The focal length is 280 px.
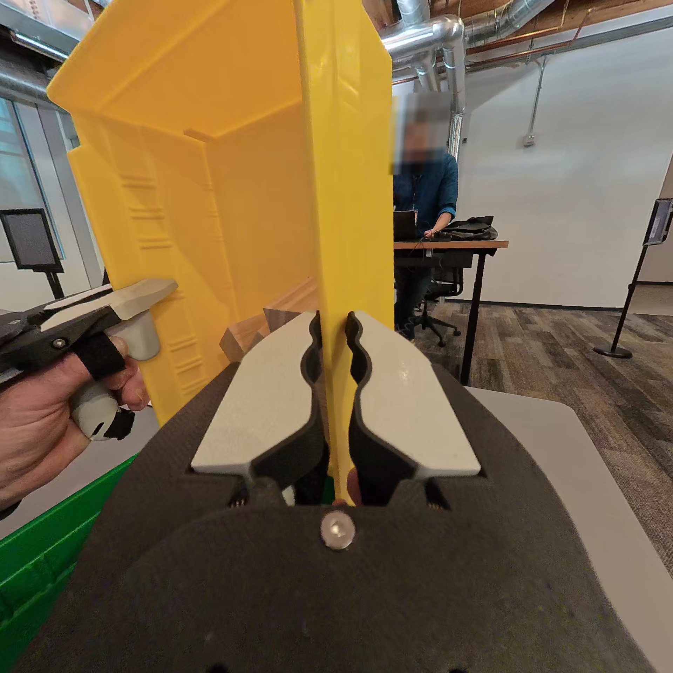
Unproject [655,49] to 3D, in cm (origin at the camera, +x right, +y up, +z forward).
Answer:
(324.7, 291.5, 287.2)

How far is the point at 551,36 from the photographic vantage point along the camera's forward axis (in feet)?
9.494

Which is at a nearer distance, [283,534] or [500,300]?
[283,534]

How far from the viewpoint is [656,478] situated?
1.191 metres

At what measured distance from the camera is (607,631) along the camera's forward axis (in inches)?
1.67

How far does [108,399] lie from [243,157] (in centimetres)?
23.3

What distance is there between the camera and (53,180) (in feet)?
13.295

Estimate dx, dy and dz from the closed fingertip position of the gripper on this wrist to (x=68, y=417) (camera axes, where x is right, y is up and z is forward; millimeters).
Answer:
(-197, -69, 63)

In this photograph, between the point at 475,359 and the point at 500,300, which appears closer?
the point at 475,359

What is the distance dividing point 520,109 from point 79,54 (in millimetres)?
4781

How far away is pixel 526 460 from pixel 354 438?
0.133ft

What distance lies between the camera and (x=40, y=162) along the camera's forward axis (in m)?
3.915

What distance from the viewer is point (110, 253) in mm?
215

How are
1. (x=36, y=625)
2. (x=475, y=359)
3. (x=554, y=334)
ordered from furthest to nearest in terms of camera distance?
1. (x=554, y=334)
2. (x=475, y=359)
3. (x=36, y=625)

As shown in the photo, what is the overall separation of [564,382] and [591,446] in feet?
6.572

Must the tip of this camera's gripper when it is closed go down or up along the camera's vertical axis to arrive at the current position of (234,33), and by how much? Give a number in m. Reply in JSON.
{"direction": "up", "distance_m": 0.152}

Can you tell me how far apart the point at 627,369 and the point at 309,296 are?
2.979 meters

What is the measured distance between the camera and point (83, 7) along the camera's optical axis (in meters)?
2.695

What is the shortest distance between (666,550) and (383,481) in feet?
4.939

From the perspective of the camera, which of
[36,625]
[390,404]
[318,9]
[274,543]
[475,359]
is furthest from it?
[475,359]

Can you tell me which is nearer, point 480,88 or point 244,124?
point 244,124

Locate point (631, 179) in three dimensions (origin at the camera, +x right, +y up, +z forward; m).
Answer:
(3.356, 1.781, 3.212)

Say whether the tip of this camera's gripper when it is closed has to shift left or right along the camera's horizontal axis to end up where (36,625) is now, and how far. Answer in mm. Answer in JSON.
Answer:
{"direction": "left", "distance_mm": 208}

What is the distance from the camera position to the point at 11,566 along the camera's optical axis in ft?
0.603

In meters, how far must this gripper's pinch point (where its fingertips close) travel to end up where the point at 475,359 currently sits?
2.549

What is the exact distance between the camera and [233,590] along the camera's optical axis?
42mm

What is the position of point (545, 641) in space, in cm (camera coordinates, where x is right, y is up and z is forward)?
(2.9, -4.2, 3.9)
